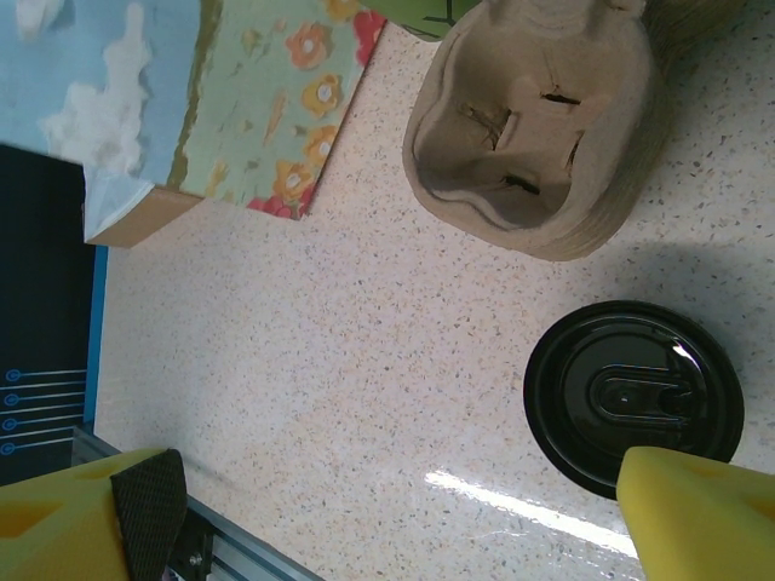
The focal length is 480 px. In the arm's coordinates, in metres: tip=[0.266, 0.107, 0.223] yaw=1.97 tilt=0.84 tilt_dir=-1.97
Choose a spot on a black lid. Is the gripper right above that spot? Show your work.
Black lid: pixel (625, 374)
Where the gripper would land: (615, 393)
Offset right in the image: about 0.005 m
Offset up in the image: about 0.010 m
Image right, in the arm's axes = (cos(yaw), sin(yaw)) = (cos(1.97), sin(1.97)) = (-0.389, 0.921)
Image up, in the arm's axes = (-sin(yaw), cos(yaw)) = (-0.921, -0.389)
Move = offset right * image right + offset up * image up = 0.005 * (-0.389, 0.921) + 0.010 * (-0.921, -0.389) = (-0.011, 0.001) m
Goal = tip + move = (0.266, 0.107) + (-0.011, 0.001) = (0.255, 0.108) m
Distance to move = sqrt((-0.011)^2 + 0.001^2) = 0.011 m
Lined up (within 0.02 m)? 0.011 < 0.02, so yes
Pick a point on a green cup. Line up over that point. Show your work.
Green cup: pixel (429, 18)
Where the gripper would land: (615, 393)
Offset right in the image: about -0.099 m
Offset up in the image: about 0.237 m
Image right, in the arm's axes = (cos(yaw), sin(yaw)) = (cos(1.97), sin(1.97)) = (-0.389, 0.921)
Image up, in the arm's axes = (-sin(yaw), cos(yaw)) = (-0.921, -0.389)
Move = offset right * image right + offset up * image up = -0.099 * (-0.389, 0.921) + 0.237 * (-0.921, -0.389) = (-0.180, -0.183) m
Goal = tip + move = (0.266, 0.107) + (-0.180, -0.183) = (0.086, -0.076) m
Distance to move = sqrt((-0.180)^2 + (-0.183)^2) = 0.257 m
Lined up already (within 0.02 m)? 0.257 >= 0.02, so no
